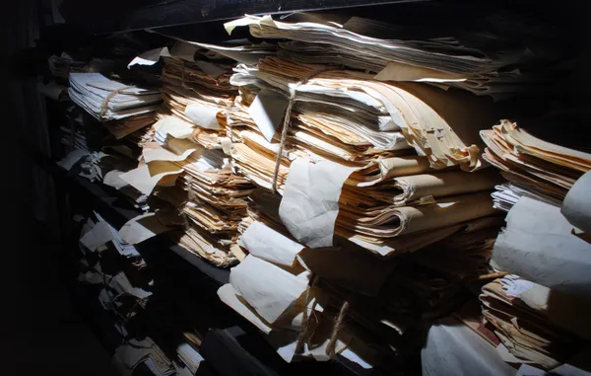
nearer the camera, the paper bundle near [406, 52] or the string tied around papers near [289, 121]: The paper bundle
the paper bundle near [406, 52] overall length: 31.3 centimeters
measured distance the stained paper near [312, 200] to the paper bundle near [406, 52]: 16.8 centimeters
